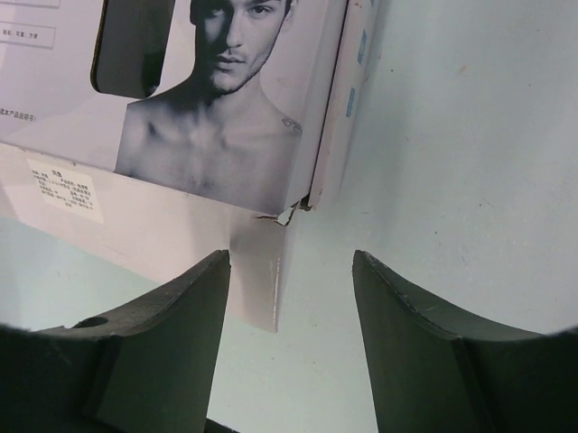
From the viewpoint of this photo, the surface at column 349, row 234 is 10.0 inches away.
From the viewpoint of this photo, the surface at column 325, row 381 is 11.3 inches away.
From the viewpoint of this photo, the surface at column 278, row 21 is 5.9 inches away.
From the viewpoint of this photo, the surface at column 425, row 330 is 2.7 inches away.
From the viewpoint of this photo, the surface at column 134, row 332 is 2.6 inches away.
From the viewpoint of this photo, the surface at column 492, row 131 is 8.2 inches away.
